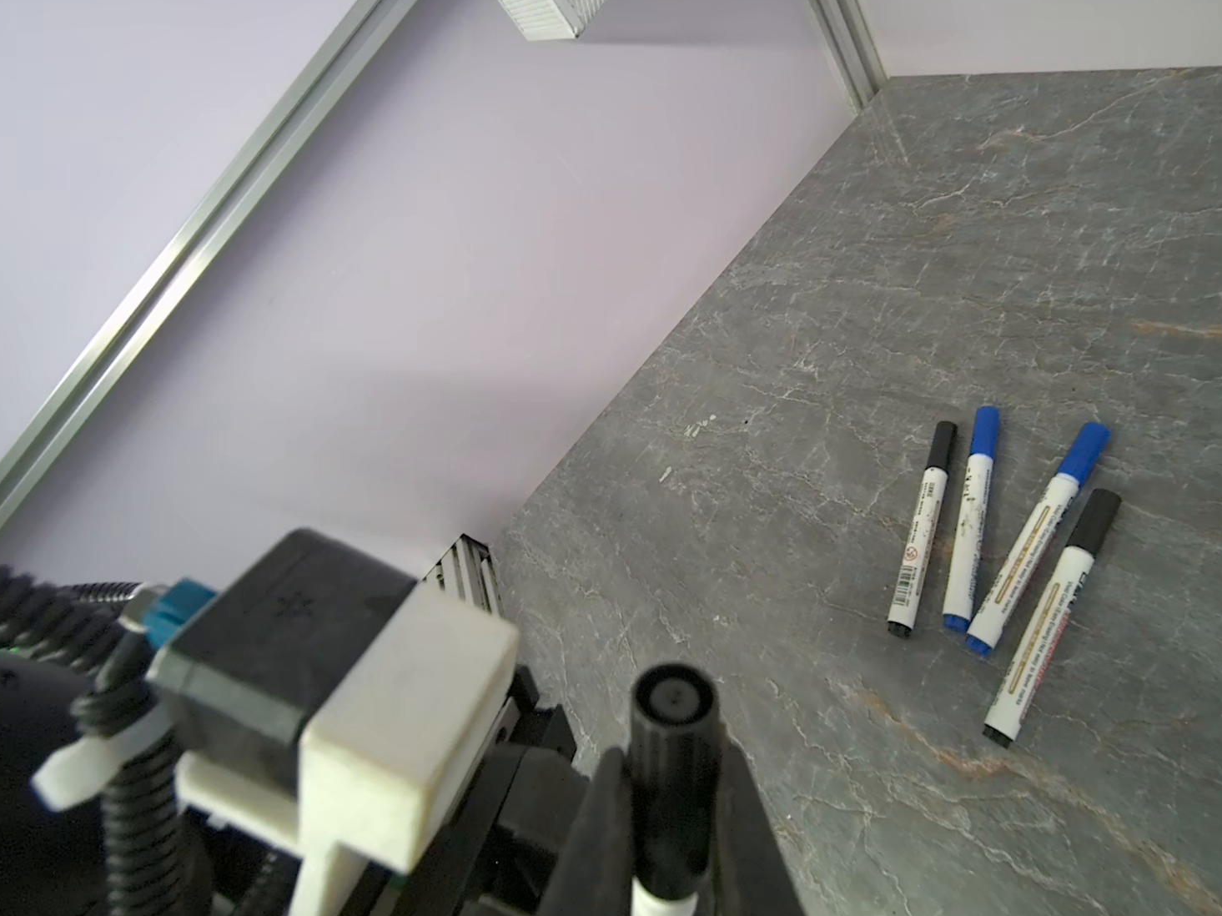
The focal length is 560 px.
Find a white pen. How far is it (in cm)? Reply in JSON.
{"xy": [1077, 465], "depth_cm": 31.4}
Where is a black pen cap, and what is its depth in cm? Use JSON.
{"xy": [676, 729], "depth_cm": 7.6}
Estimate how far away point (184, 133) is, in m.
0.458
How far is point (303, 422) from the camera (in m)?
0.587
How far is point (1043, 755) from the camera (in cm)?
27.1
